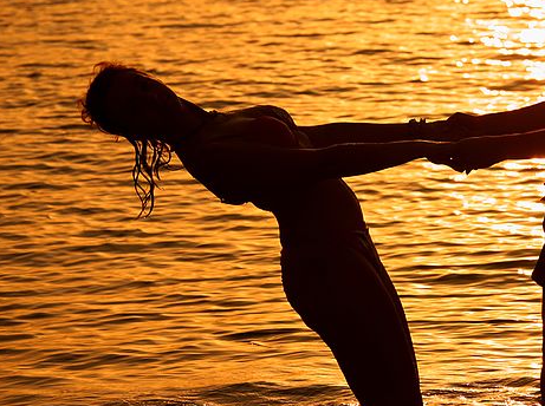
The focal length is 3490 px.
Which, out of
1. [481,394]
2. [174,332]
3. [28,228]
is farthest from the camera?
[28,228]

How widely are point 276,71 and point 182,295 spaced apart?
15.8 meters

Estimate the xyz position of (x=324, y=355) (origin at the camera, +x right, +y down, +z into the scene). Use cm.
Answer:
(32, 93, 2124)

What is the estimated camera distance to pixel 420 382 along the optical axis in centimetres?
1939

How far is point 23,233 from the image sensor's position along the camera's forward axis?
2842 centimetres

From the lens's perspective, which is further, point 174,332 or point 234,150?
point 174,332

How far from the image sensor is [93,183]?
3184cm

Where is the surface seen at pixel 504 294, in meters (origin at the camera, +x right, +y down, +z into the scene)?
(1.57, 0.62, 23.62)

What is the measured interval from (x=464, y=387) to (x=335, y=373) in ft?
3.73

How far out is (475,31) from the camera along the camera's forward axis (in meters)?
44.5

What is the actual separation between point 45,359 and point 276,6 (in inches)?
1092

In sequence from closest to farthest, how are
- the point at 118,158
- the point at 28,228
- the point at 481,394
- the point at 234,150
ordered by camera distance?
the point at 234,150, the point at 481,394, the point at 28,228, the point at 118,158

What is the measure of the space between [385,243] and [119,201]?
4.28 meters

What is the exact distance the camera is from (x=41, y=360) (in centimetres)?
2161

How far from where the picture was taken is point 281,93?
37534 mm

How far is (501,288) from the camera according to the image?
2393 centimetres

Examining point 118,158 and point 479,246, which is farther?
point 118,158

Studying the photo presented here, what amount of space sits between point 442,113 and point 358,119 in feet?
2.94

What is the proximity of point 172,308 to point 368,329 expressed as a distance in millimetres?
7186

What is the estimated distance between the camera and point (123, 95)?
52.4 ft

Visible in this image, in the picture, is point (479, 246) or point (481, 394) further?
point (479, 246)

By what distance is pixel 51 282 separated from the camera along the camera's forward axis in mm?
25405

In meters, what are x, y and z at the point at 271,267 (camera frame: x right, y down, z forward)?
(-0.01, 0.48, 25.82)
